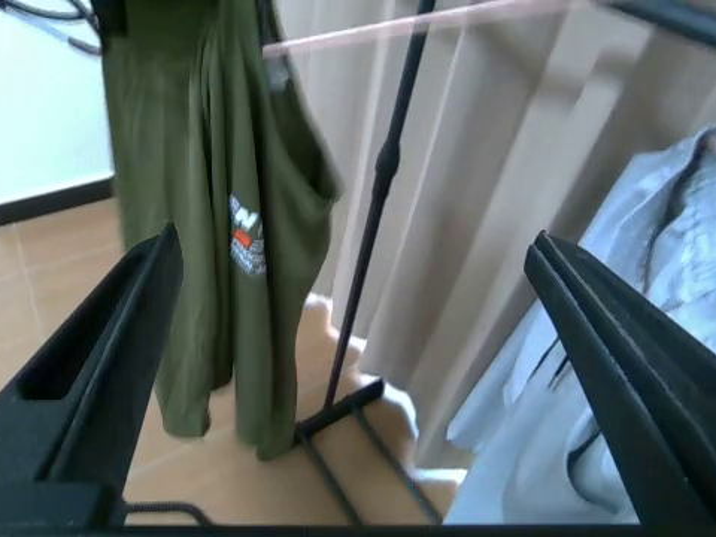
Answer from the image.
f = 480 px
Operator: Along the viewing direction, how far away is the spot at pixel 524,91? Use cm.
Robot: 61
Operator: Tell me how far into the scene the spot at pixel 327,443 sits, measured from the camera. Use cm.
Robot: 121
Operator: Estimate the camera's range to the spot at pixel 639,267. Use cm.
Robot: 47
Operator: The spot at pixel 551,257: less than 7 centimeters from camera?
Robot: no
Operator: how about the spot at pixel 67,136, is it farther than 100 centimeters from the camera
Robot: yes
